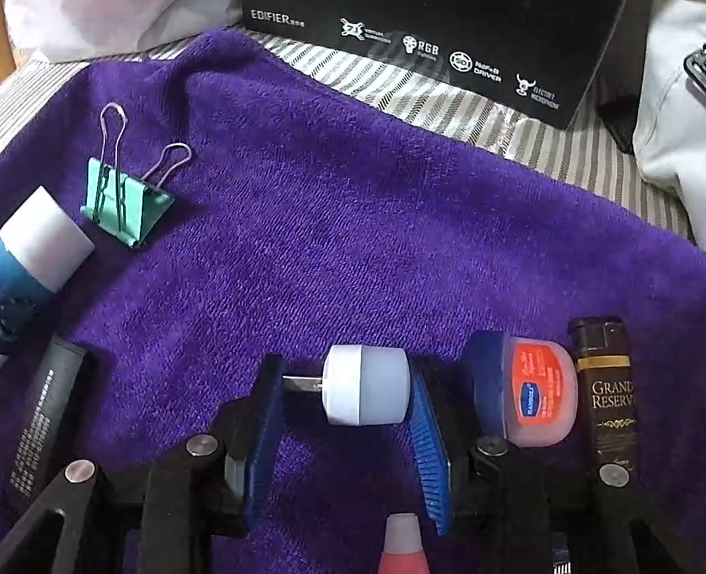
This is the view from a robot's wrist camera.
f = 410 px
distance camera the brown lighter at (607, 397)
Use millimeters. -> Maybe 113 mm.
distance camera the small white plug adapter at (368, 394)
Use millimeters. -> Maybe 106 mm.
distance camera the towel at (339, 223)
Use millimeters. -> Maybe 151 mm.
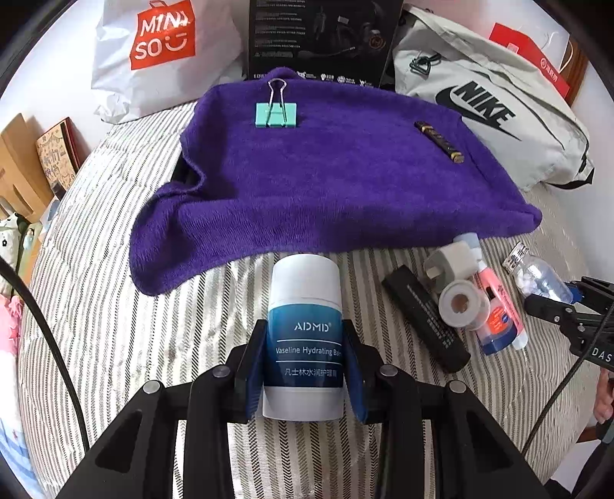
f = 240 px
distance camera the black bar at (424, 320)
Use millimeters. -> Maybe 126 mm.
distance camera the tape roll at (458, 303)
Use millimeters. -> Maybe 116 mm.
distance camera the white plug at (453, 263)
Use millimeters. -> Maybe 128 mm.
